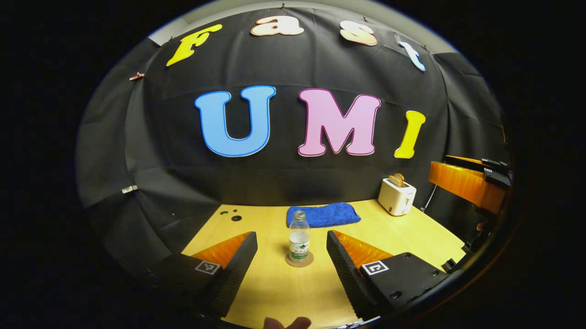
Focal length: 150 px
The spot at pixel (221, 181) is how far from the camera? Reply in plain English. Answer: Maybe 62.5 centimetres.
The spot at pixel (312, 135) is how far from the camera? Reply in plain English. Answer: Maybe 56.2 centimetres.
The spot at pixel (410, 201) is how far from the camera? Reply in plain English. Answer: Maybe 58.2 centimetres.
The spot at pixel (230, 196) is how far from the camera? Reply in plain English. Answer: Maybe 68.3 centimetres.
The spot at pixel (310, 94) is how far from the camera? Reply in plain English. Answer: Maybe 49.6 centimetres.
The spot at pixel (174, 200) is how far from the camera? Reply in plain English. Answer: Maybe 57.8 centimetres.
